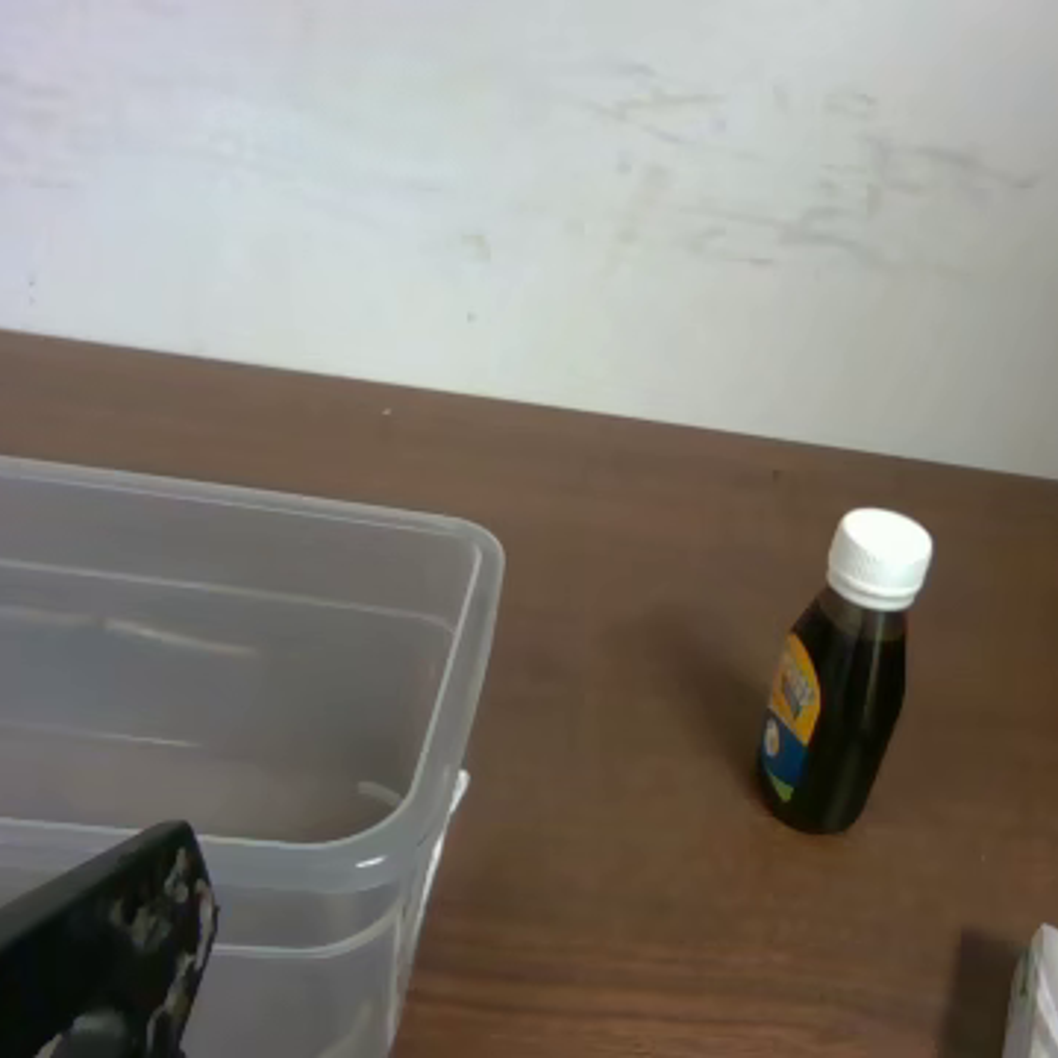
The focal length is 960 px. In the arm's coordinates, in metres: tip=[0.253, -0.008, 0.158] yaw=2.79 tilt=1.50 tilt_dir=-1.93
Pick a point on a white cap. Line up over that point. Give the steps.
White cap: pixel (886, 545)
Where the gripper would land: below the image
Error right in the image ≈ 0.076 m
Error up in the image ≈ 0.189 m
Image right, in the arm's axes = (cos(yaw), sin(yaw)) = (cos(2.79), sin(2.79)) = (-0.939, 0.344)
Image up, in the arm's axes = (-sin(yaw), cos(yaw)) = (-0.344, -0.939)
Move = error right × image right + error up × image up = 0.076 × (-0.939, 0.344) + 0.189 × (-0.344, -0.939) = (-0.136, -0.151) m
Target = tip + move = (0.253, -0.008) + (-0.136, -0.151) = (0.117, -0.159) m
Distance to move = √((-0.136)² + (-0.151)²) = 0.203 m
Lined up already (within 0.02 m)? 0.203 ≥ 0.02, so no
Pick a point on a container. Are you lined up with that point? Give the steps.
Container: pixel (69, 656)
Where the gripper would land: below the image
Error right in the image ≈ -0.171 m
Error up in the image ≈ 0.172 m
Image right, in the arm's axes = (cos(yaw), sin(yaw)) = (cos(2.79), sin(2.79)) = (-0.939, 0.344)
Image up, in the arm's axes = (-sin(yaw), cos(yaw)) = (-0.344, -0.939)
Move = error right × image right + error up × image up = -0.171 × (-0.939, 0.344) + 0.172 × (-0.344, -0.939) = (0.101, -0.220) m
Target = tip + move = (0.253, -0.008) + (0.101, -0.220) = (0.354, -0.228) m
Distance to move = √(0.101² + (-0.220)²) = 0.242 m
Lined up (within 0.02 m)? 0.242 ≥ 0.02, so no
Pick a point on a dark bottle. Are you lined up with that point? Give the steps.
Dark bottle: pixel (839, 680)
Where the gripper would land: below the image
Error right in the image ≈ 0.071 m
Error up in the image ≈ 0.181 m
Image right, in the arm's axes = (cos(yaw), sin(yaw)) = (cos(2.79), sin(2.79)) = (-0.939, 0.344)
Image up, in the arm's axes = (-sin(yaw), cos(yaw)) = (-0.344, -0.939)
Move = error right × image right + error up × image up = 0.071 × (-0.939, 0.344) + 0.181 × (-0.344, -0.939) = (-0.129, -0.146) m
Target = tip + move = (0.253, -0.008) + (-0.129, -0.146) = (0.124, -0.154) m
Distance to move = √((-0.129)² + (-0.146)²) = 0.195 m
Lined up (within 0.02 m)? 0.195 ≥ 0.02, so no
